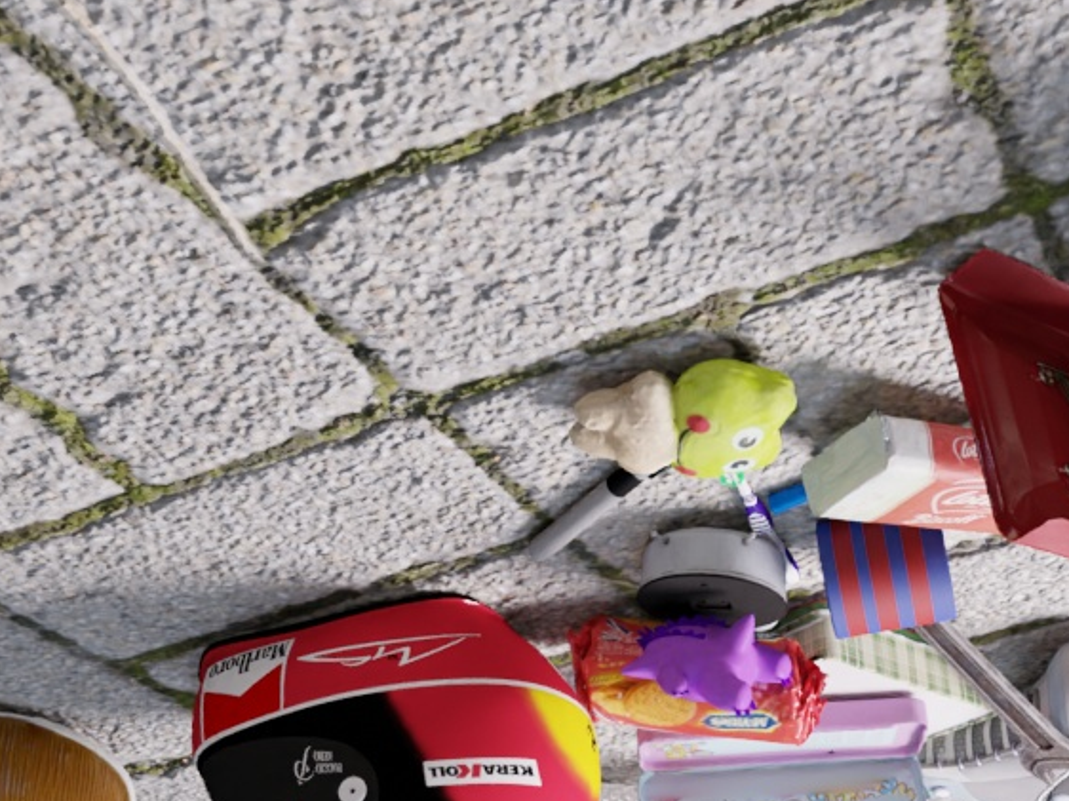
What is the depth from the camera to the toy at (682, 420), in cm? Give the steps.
Opposite edges: (575, 405), (787, 421)
Actual span parallel to the image plane ≈ 11.4 cm
Span in pixels = sqrt((787 - 575)^2 + (421 - 405)^2) = 213 px
Focal length ≈ 1750 px
Depth = focal length * actual span / span in pixels = 1750 * 11.4 / 213 = 93.7 cm
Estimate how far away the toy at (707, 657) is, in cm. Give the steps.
Opposite edges: (642, 636), (791, 680)
Actual span parallel to the image plane ≈ 9.7 cm
Span in pixels = sqrt((791 - 642)^2 + (680 - 636)^2) = 155 px
Depth = focal length * actual span / span in pixels = 1750 * 9.7 / 155 = 109.5 cm
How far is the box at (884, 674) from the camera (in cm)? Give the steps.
Opposite edges: (780, 629), (990, 713)
Actual span parallel to the image plane ≈ 16.6 cm
Span in pixels = sqrt((990 - 780)^2 + (713 - 629)^2) = 226 px
Depth = focal length * actual span / span in pixels = 1750 * 16.6 / 226 = 128.5 cm
